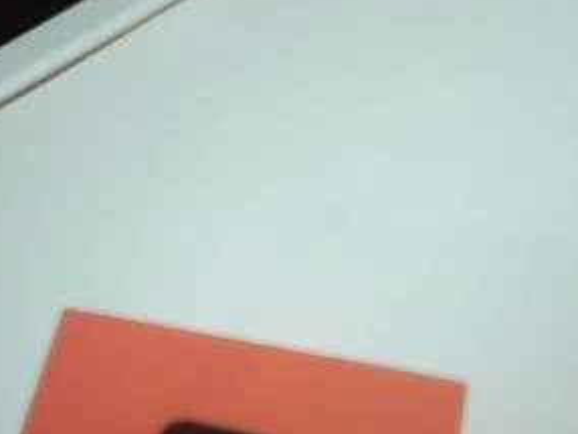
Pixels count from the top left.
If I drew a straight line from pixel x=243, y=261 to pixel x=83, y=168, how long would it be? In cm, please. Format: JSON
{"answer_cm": 4.0}
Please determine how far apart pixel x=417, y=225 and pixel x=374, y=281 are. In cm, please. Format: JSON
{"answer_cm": 1.4}
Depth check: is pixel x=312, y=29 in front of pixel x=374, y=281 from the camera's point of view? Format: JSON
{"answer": false}
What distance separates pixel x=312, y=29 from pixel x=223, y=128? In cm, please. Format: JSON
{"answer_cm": 3.0}
